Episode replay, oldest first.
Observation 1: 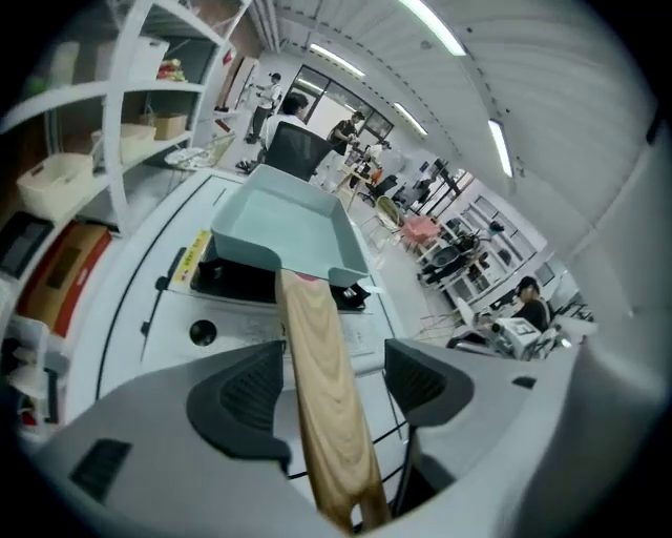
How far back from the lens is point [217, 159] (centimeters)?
Looks like 96.7 cm.
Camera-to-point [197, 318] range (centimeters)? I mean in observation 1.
Maybe 10.3 cm.
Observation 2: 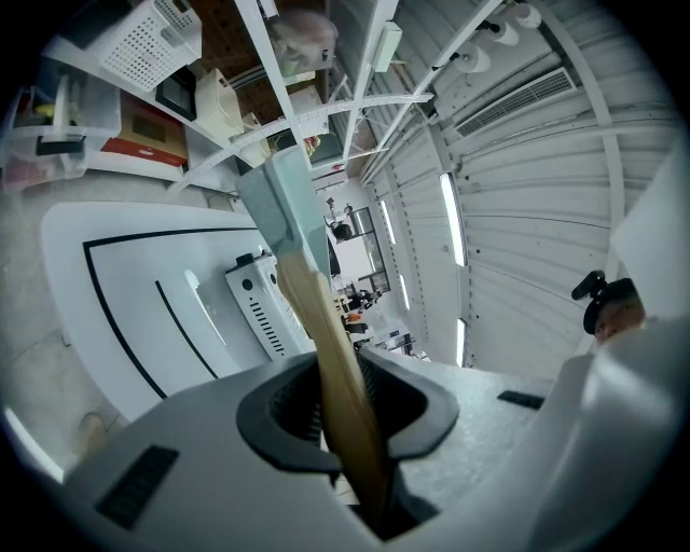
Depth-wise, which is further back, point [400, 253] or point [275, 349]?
Point [400, 253] is farther.
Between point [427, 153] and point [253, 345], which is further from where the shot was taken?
Point [427, 153], I'd say.
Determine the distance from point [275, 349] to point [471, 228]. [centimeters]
It comes to 274.6 cm.
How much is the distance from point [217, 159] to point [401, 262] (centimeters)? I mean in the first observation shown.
311.8 cm or so.
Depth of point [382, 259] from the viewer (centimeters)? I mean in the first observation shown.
260.4 cm.
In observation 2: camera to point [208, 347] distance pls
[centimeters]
Roughly 19.6 cm from the viewpoint.
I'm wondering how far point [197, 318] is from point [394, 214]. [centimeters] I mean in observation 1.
Looks like 290.1 cm.
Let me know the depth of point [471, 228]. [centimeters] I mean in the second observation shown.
Point [471, 228] sits about 200.1 cm away.
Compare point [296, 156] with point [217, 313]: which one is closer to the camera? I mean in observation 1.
Going with point [217, 313].
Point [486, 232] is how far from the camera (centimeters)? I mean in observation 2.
Approximately 174.4 cm.
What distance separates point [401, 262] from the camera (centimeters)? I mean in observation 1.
It's 298.1 cm away.
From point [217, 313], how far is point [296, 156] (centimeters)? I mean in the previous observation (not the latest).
Just about 145.4 cm.
